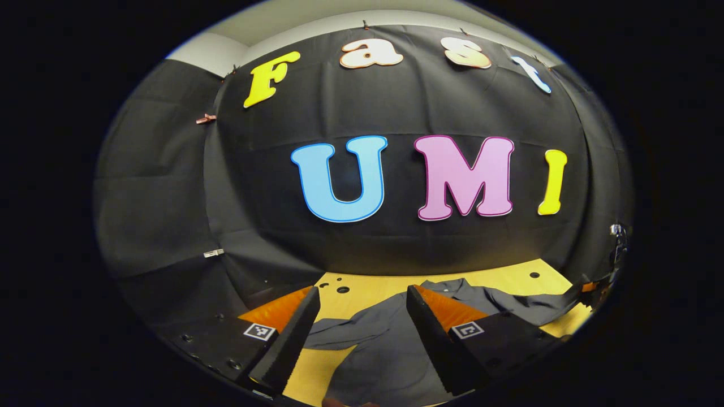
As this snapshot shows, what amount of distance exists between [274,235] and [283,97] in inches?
25.79

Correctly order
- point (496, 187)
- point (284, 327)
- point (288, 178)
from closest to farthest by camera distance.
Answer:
point (284, 327)
point (496, 187)
point (288, 178)

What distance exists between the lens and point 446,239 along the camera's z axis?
601mm

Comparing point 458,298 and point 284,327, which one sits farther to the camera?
point 458,298

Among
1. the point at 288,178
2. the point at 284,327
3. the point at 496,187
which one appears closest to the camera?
the point at 284,327

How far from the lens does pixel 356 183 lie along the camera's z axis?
584mm

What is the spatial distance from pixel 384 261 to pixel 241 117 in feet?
3.04

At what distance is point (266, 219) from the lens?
0.70 m

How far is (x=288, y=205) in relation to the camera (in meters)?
0.66

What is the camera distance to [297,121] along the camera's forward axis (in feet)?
1.78

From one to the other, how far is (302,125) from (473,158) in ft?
1.93

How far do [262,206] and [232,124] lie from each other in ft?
1.51

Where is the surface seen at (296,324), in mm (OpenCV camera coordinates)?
(-39, 78, 81)

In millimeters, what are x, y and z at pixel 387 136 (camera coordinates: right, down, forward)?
(79, -257, 526)

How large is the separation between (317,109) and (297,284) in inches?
34.31

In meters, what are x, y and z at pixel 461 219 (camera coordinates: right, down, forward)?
(0.342, 0.042, 0.557)

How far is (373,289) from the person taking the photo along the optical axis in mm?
655

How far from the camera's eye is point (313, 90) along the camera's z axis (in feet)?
1.66

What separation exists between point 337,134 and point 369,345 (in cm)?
73.0

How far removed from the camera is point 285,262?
0.77 meters

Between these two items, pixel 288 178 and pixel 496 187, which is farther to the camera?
pixel 288 178

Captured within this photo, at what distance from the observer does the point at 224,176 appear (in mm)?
639

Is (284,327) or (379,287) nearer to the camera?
(284,327)
